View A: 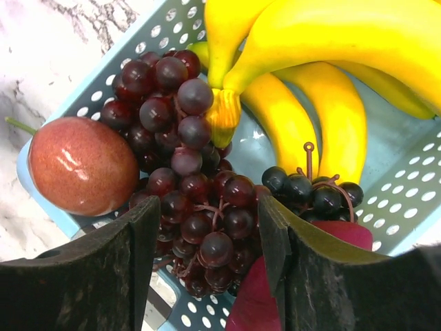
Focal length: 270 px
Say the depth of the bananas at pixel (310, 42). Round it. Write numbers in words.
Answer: Thirteen centimetres
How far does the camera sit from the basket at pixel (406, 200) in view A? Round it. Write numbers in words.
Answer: Eighteen centimetres
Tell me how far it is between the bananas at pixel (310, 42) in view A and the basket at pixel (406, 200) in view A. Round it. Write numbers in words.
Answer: Twelve centimetres
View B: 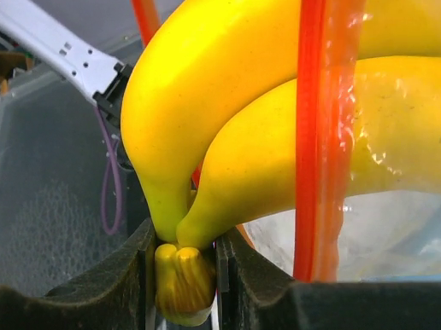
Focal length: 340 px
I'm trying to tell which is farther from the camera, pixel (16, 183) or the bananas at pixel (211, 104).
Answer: Pixel (16, 183)
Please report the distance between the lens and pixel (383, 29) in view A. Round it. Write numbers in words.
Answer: Twelve centimetres
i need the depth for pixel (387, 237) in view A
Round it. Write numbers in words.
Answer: Sixteen centimetres
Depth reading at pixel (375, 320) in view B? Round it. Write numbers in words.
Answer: Three centimetres
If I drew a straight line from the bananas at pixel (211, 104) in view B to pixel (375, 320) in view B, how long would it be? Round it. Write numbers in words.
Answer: Seven centimetres
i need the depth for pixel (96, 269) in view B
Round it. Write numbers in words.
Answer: Nine centimetres
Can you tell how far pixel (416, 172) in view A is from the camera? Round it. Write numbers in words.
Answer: Twenty centimetres
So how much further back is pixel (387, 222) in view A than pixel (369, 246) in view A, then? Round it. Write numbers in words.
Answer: Four centimetres
